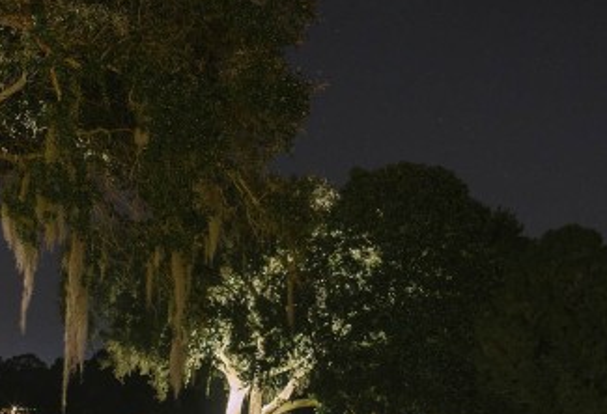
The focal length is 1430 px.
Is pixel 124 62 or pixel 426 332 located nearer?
pixel 124 62

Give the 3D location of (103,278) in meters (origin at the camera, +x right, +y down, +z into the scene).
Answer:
(-3.15, 1.13, 22.41)

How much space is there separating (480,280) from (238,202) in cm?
5224

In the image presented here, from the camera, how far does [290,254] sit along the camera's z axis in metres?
21.8

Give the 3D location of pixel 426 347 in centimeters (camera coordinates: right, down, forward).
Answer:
(590, 676, 6835)

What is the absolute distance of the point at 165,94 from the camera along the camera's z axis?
61.9ft

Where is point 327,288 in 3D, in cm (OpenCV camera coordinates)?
(113, 380, 6676)

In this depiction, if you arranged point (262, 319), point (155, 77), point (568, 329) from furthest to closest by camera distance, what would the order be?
1. point (568, 329)
2. point (262, 319)
3. point (155, 77)

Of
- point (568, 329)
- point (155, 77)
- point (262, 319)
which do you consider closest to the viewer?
point (155, 77)

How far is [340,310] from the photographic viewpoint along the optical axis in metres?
66.1

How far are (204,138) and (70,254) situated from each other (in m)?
3.26

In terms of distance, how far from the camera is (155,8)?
771 inches

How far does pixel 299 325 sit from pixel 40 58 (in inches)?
1847

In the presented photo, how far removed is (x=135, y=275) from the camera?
22.0m

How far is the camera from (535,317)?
3008 inches

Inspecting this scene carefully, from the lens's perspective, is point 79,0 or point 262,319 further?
point 262,319

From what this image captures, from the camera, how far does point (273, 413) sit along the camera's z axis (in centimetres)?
7110

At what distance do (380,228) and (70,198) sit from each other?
1975 inches

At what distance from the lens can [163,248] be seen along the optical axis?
2020 cm

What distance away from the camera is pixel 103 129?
2025 centimetres

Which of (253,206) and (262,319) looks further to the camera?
(262,319)

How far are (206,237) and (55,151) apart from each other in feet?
10.5

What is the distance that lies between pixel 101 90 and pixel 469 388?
5423cm
